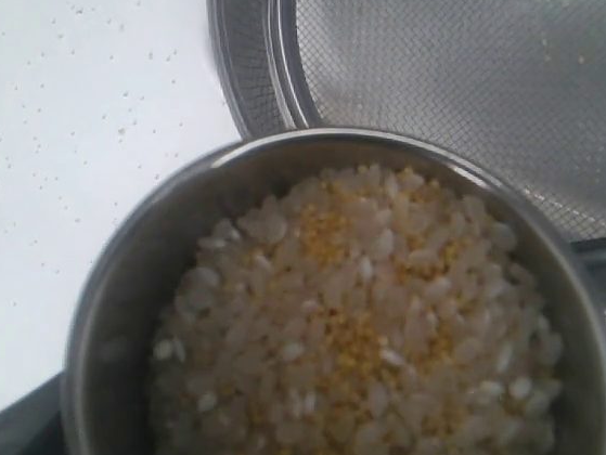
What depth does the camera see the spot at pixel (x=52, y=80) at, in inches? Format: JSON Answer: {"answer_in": 12.5}
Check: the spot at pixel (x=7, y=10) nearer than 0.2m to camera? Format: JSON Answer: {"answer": false}
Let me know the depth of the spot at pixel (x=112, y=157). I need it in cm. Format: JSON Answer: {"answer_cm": 30.9}
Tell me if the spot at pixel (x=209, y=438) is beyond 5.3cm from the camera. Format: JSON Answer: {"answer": true}
